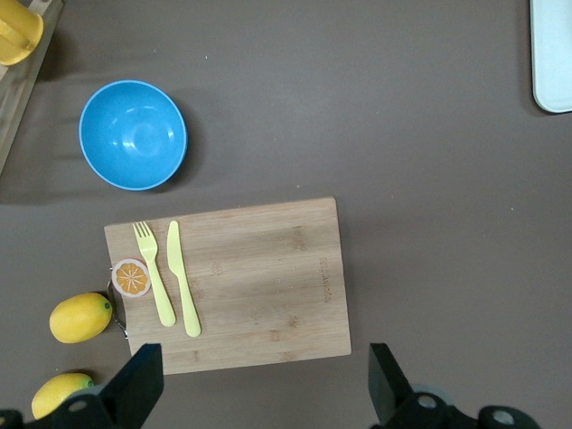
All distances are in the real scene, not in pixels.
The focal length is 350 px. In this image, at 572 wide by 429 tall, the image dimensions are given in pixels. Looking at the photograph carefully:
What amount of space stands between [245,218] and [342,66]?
0.24m

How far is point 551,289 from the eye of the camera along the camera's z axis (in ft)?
1.68

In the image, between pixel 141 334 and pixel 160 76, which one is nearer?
pixel 160 76

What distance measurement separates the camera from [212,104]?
0.48 m

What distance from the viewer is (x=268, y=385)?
21.31 inches

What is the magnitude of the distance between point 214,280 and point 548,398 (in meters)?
0.55

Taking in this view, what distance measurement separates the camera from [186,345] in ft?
1.71

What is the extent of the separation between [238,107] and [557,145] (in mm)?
448

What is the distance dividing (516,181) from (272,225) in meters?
0.35

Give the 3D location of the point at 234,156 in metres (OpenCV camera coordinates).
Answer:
(-0.072, -0.081, 0.493)

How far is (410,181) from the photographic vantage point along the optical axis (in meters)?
0.49

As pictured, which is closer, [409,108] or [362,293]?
[409,108]

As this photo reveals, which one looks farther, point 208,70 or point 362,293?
point 362,293

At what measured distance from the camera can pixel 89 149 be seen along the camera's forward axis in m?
0.45

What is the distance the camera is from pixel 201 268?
0.50 metres

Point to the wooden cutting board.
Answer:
(240,279)

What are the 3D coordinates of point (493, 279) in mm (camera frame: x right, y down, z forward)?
(308, 96, 511)

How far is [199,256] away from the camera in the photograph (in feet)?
1.64
